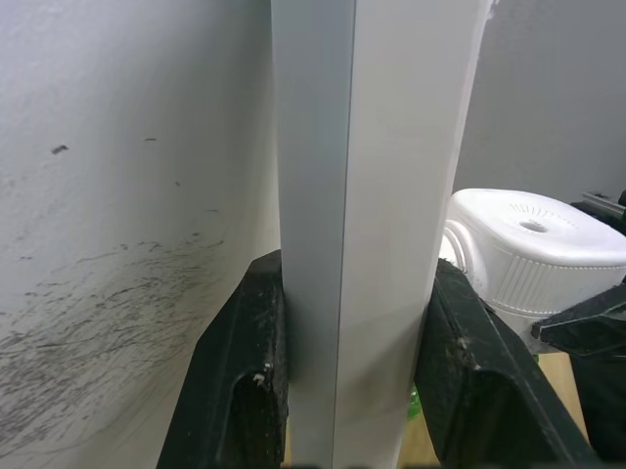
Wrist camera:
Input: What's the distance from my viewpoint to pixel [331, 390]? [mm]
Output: 76
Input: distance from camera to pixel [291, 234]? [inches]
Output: 2.6
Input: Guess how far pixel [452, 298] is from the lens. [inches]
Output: 2.7
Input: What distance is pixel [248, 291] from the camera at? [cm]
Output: 7.3
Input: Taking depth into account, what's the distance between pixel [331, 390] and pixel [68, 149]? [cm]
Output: 6.7
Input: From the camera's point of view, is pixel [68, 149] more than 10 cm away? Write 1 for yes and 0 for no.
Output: 0
